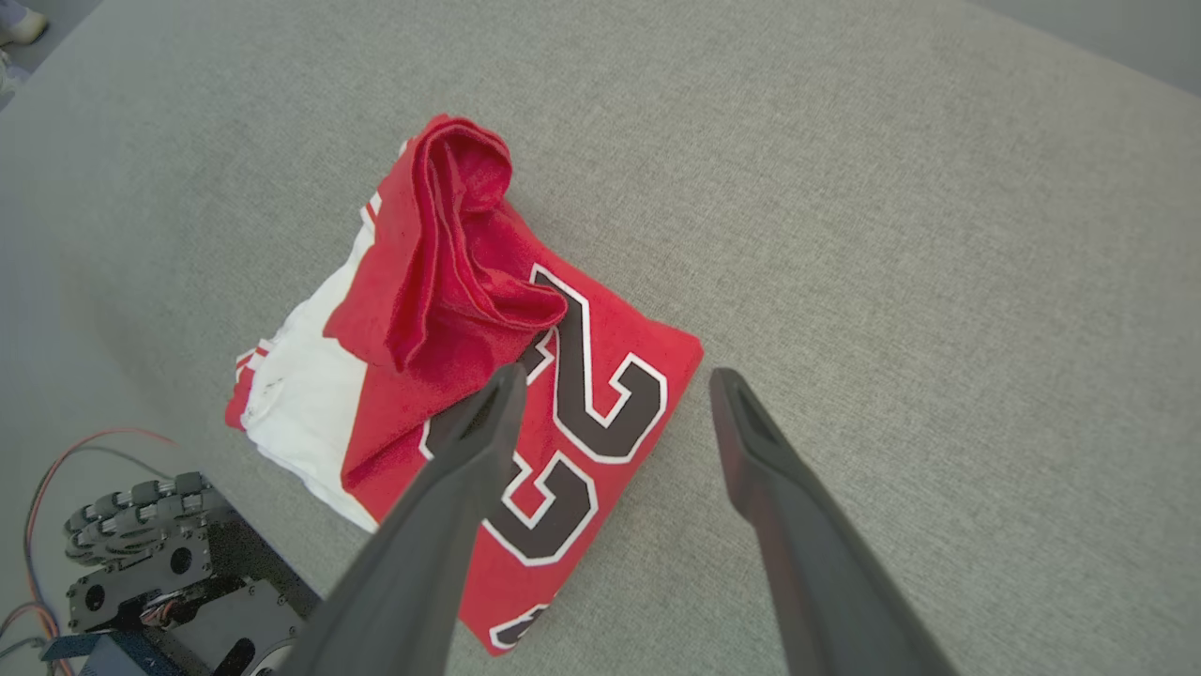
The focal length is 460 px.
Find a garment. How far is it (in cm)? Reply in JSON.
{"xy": [461, 301], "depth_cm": 16.4}
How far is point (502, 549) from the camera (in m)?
0.176
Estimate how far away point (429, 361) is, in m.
0.193
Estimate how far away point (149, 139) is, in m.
0.313
